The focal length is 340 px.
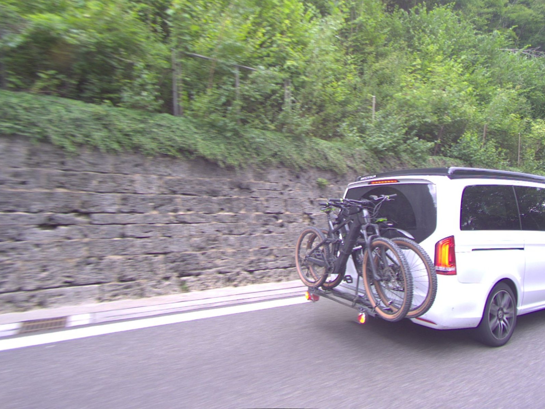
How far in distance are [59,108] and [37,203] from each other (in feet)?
4.69

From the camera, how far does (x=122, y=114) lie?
223 inches

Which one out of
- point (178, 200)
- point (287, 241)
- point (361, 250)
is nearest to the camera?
point (361, 250)

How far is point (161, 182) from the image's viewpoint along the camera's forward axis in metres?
5.77

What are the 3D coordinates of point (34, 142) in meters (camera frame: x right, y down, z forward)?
(-3.49, -0.86, 5.02)

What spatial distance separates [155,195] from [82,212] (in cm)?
109

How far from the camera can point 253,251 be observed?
122 inches

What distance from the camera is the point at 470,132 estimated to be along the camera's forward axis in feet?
35.6

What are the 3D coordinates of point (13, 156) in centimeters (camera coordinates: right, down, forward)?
(-367, -66, 487)

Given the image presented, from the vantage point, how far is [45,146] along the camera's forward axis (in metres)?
5.11

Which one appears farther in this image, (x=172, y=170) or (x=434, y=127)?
(x=434, y=127)

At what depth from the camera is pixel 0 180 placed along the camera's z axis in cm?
471

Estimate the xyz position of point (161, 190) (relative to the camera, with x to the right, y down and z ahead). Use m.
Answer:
(-1.88, -0.24, 5.72)

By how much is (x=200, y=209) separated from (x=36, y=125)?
105 inches

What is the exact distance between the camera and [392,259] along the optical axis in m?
2.84

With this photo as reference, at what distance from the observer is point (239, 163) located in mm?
6597

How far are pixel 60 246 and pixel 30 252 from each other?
35cm

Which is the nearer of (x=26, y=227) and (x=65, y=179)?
(x=26, y=227)

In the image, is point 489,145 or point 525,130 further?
point 525,130

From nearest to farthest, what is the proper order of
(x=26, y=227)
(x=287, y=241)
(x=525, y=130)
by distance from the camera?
(x=287, y=241)
(x=26, y=227)
(x=525, y=130)

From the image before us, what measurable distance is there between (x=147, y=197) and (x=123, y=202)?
14.8 inches

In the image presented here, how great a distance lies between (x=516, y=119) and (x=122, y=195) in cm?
1766

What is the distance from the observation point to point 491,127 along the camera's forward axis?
12028 millimetres
